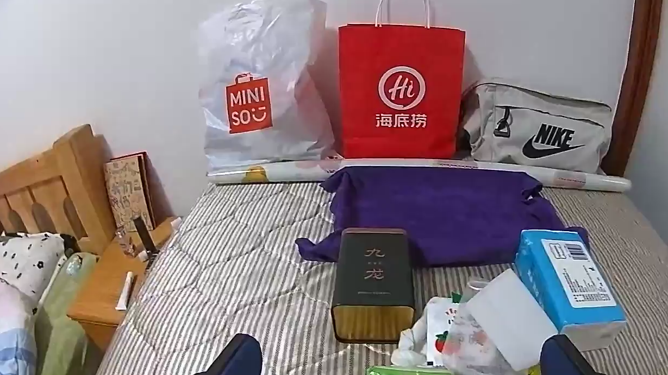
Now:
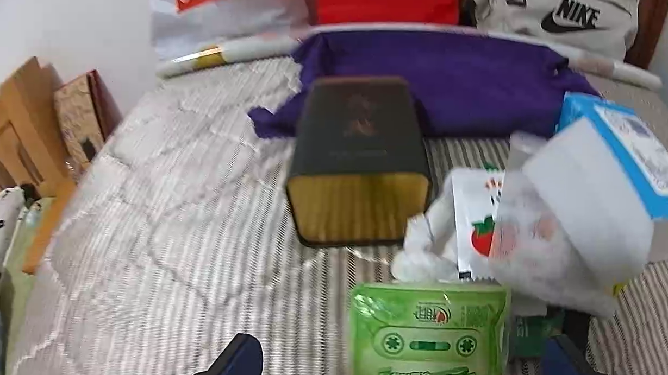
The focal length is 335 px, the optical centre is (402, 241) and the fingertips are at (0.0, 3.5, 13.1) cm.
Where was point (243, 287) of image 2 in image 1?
[299, 363]
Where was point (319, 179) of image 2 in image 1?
[349, 307]
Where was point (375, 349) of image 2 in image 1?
out of view
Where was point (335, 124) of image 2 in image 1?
[359, 269]
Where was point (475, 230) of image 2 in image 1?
[437, 339]
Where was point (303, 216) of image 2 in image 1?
[338, 325]
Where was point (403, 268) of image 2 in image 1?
[397, 359]
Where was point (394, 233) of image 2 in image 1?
[394, 336]
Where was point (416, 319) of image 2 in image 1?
out of view
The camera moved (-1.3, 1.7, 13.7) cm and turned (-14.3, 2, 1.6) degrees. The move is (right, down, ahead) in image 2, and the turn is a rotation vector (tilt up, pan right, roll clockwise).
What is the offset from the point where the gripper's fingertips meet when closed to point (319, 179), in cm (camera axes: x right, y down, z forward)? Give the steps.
Same point in image 1: (349, 307)
Lens distortion: too large to triangulate
Depth by eye ≈ 16.6 cm
Right of the camera ≈ -4.2 cm
Down from the camera ≈ -3.2 cm
Offset = (right, down, depth) - fingertips = (-4.2, -3.2, 16.6) - (0.0, 3.5, 13.1) = (-4.2, -6.7, 3.5) cm
If I closed now, would that point be between the fingertips? no
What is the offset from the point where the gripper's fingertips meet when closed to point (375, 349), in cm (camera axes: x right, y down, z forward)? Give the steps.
Same point in image 1: out of view, so can't triangulate
Depth by eye ≈ 14.1 cm
Right of the camera ≈ -1.2 cm
Down from the camera ≈ 4.7 cm
Offset = (right, down, depth) - fingertips = (-1.2, 4.7, 14.1) - (0.0, 3.5, 13.1) = (-1.2, 1.2, 1.0) cm
If I closed now, would that point be between the fingertips? maybe
